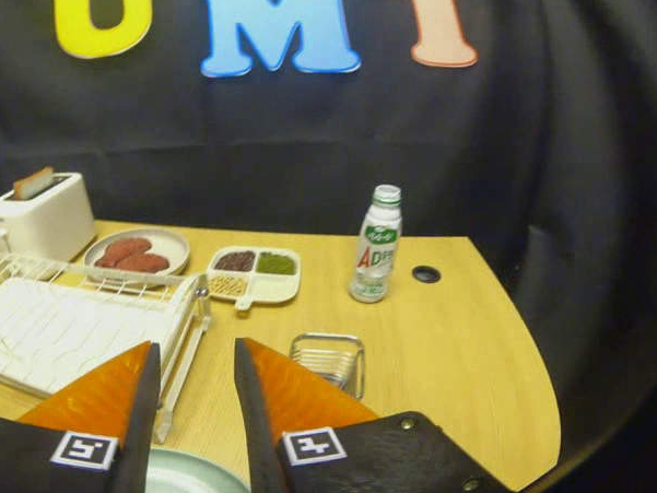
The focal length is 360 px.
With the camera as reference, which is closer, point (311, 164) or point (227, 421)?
point (227, 421)

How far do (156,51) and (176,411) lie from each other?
78.3cm

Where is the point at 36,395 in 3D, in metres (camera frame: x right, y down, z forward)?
(-0.305, 0.218, 0.279)

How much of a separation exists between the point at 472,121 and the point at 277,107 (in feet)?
1.553

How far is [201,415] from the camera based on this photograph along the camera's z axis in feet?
1.098

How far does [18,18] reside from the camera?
45.0 cm

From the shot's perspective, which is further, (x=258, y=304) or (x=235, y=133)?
(x=235, y=133)

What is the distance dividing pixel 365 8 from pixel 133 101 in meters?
0.590

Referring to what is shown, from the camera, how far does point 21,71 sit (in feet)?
1.755

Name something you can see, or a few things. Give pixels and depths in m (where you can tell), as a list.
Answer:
- white wire dish rack (37, 320)
- white bottle (376, 247): 0.511 m
- white toaster (43, 218): 0.459 m
- small wire basket (328, 359)
- wooden table (452, 375): 0.427 m
- divided tray (255, 274): 0.582 m

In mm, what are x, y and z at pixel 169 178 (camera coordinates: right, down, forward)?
(-368, -182, 768)

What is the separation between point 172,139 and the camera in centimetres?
72.2

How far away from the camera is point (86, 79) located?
600 mm

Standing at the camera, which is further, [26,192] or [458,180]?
[458,180]

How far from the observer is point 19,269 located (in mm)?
437

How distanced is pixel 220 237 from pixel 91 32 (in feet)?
2.097

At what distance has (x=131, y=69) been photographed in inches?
24.20

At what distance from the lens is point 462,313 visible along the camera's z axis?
550 mm
